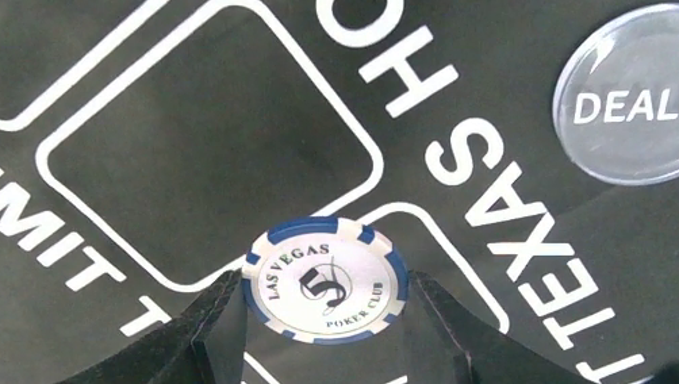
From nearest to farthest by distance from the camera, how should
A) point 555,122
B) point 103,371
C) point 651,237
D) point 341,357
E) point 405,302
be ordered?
1. point 103,371
2. point 405,302
3. point 555,122
4. point 651,237
5. point 341,357

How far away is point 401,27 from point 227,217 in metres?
0.082

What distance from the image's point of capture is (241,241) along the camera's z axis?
19.6cm

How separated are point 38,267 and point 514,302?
170 millimetres

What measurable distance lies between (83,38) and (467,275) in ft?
0.455

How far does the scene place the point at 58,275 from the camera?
0.691 feet

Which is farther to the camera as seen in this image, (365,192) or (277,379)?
(277,379)

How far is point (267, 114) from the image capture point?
0.562ft

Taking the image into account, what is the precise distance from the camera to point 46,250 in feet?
0.672

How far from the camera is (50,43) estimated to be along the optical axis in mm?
165

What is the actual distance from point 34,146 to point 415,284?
0.425 ft

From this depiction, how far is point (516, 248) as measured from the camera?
0.622 ft

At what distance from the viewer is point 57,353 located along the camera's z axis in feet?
0.764

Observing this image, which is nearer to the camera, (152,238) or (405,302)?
(405,302)

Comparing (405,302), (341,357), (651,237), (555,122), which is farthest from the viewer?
(341,357)

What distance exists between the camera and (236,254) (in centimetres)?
20.0

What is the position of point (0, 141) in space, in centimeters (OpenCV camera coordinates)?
(-10.7, -1.6, 18.3)

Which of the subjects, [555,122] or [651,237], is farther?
[651,237]

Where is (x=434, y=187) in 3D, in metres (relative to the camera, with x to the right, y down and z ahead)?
(0.029, -0.001, 0.180)

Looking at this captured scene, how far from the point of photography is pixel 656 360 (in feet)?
0.694

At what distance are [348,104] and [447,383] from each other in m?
0.098

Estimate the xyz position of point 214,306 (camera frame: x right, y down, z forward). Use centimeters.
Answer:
(-2.5, 2.3, 11.8)

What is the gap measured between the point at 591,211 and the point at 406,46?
78mm
